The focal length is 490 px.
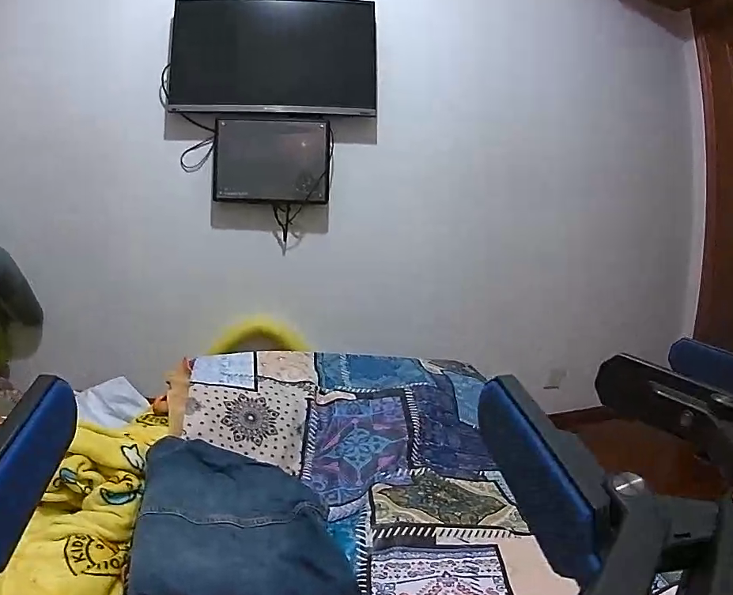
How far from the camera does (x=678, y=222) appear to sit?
6.769 ft

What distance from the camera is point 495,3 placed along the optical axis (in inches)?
65.93

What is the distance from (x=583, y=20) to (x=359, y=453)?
79.50 inches

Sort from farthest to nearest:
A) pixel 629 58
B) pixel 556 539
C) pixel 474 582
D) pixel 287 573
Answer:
1. pixel 629 58
2. pixel 474 582
3. pixel 287 573
4. pixel 556 539

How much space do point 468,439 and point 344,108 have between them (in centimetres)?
116.3

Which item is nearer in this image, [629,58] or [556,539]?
[556,539]

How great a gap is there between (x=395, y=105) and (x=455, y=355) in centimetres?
98.6

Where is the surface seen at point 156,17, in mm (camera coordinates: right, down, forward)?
(-732, -1011, 1426)

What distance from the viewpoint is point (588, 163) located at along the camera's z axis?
6.191ft

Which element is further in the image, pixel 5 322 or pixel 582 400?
pixel 582 400

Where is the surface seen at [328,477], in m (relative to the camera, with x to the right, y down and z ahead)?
(-0.053, 0.297, 0.762)

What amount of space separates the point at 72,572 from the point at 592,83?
2303 millimetres

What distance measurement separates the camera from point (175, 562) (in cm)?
40.9

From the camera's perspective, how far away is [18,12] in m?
1.288

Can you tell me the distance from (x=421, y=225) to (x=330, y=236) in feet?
1.120

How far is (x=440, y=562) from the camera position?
21.04 inches

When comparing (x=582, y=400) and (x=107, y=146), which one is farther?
(x=582, y=400)

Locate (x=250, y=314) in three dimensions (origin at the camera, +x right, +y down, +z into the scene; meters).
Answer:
(-0.415, 0.062, 1.719)

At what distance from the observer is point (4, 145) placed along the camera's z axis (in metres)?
1.387

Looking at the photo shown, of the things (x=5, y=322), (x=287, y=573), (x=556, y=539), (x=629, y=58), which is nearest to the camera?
(x=556, y=539)

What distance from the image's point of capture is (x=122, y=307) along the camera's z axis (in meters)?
1.613

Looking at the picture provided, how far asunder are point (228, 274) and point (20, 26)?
1.311 metres

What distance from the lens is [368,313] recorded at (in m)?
1.811
